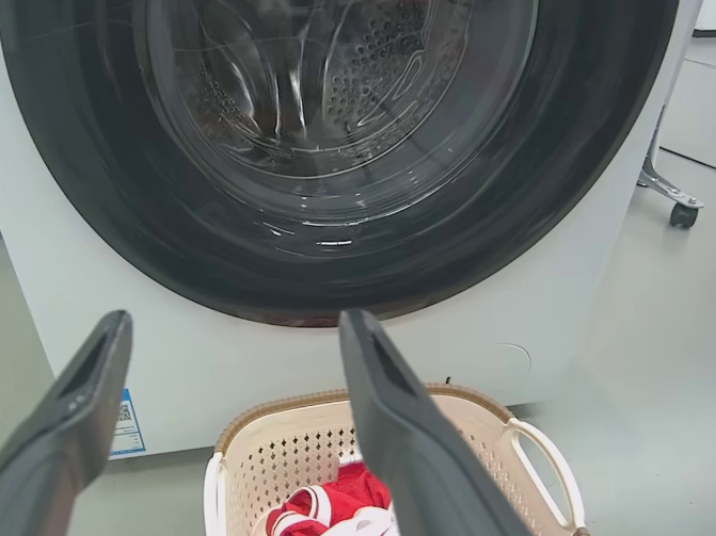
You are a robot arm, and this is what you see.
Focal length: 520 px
Input: Guess how far the spot at pixel (360,39) is from the lens. Roughly is fine.
Output: 467mm.
Input: Tell me the distance from the viewpoint to the basket at (287,457). Roughly is fine.
Output: 534mm.
Input: What's the camera's distance to the spot at pixel (535,319)? Roughly is fine.
Output: 619mm.
Input: Can you tell how far the spot at pixel (371,226) is from the camera? Roughly is fine.
Output: 493mm.
Input: How big is the depth gap between the spot at pixel (699,429) and the spot at pixel (345,77)? Roughly is fine.
Output: 295mm.
